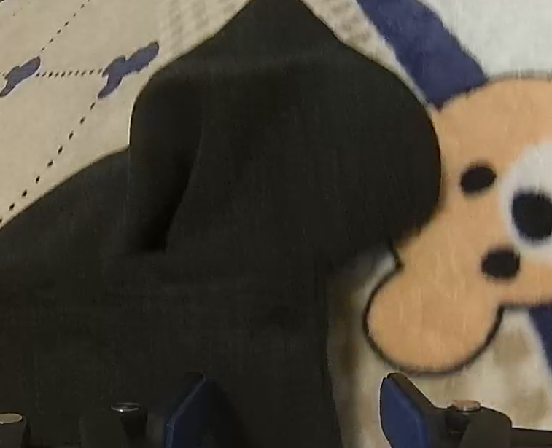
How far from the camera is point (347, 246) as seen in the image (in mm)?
191

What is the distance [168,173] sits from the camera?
0.701 feet

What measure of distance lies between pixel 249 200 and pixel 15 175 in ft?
0.923

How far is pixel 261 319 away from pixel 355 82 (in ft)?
0.352

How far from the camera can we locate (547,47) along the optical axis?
0.221 m

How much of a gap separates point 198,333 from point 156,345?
1.3cm

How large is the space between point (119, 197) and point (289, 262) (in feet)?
0.275

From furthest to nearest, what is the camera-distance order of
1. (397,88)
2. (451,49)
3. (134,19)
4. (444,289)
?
(134,19) → (451,49) → (397,88) → (444,289)

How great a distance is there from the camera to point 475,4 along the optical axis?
265mm

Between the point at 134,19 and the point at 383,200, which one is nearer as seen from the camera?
the point at 383,200

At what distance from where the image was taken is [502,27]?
9.63 inches

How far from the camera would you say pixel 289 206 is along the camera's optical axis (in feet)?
0.634

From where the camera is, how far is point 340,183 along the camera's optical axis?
0.193m

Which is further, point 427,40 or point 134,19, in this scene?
point 134,19

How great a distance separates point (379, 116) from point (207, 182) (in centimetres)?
7.0

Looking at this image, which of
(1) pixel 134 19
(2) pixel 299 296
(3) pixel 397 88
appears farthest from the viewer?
(1) pixel 134 19

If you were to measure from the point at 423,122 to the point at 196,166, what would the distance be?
0.293ft

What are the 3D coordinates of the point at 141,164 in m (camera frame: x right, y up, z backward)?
(-0.055, 0.024, -0.216)

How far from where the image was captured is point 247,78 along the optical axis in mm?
215

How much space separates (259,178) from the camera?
20.1 centimetres

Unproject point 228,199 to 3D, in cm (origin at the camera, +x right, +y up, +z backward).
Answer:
(-1.8, 0.9, -20.0)

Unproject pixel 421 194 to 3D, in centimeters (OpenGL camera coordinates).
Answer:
(5.4, 1.1, -19.6)
